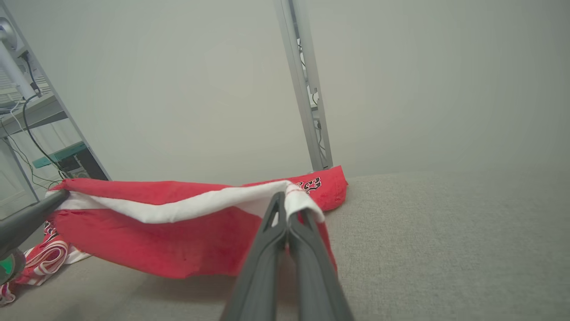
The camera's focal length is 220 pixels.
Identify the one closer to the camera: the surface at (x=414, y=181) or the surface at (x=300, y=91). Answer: The surface at (x=414, y=181) is nearer.
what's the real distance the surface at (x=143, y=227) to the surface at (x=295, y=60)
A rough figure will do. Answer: Just about 58 centimetres.
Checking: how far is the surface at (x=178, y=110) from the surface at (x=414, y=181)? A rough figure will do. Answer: Just about 76 centimetres.
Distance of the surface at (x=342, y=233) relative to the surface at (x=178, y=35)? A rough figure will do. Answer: ~74 centimetres
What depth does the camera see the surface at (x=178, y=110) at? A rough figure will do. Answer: Close to 77 centimetres.
